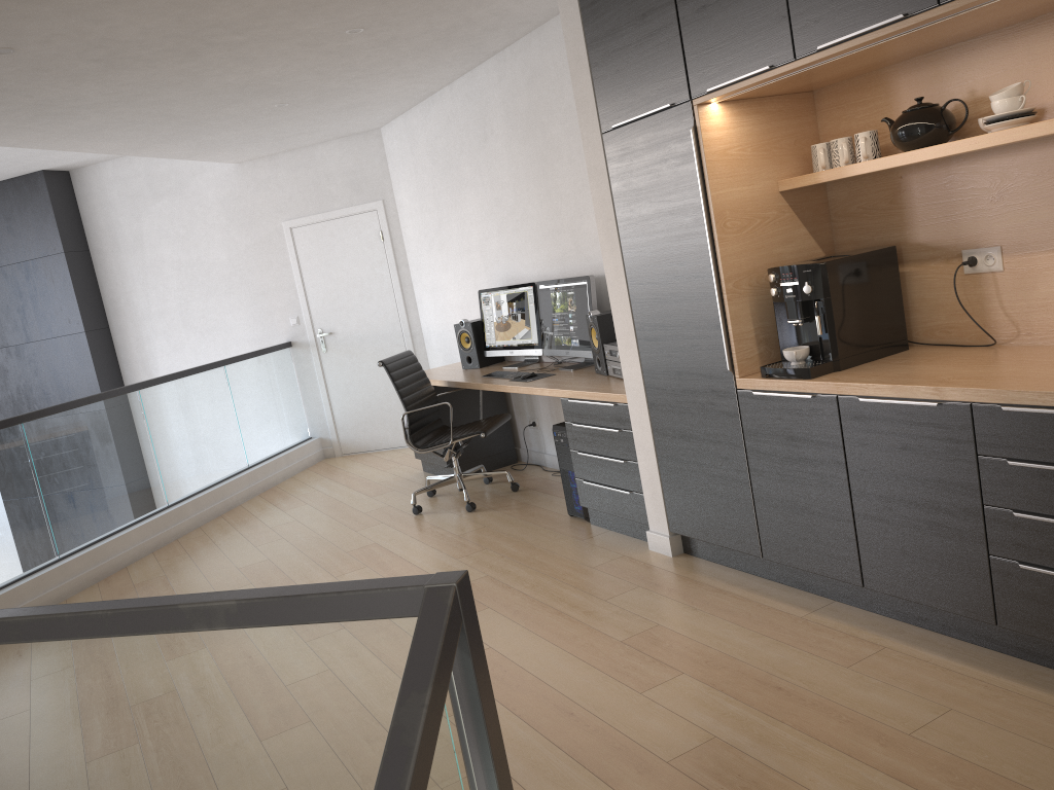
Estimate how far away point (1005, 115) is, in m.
2.749
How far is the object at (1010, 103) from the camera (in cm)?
275.7
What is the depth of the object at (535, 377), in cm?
537.2
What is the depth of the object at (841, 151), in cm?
336.2
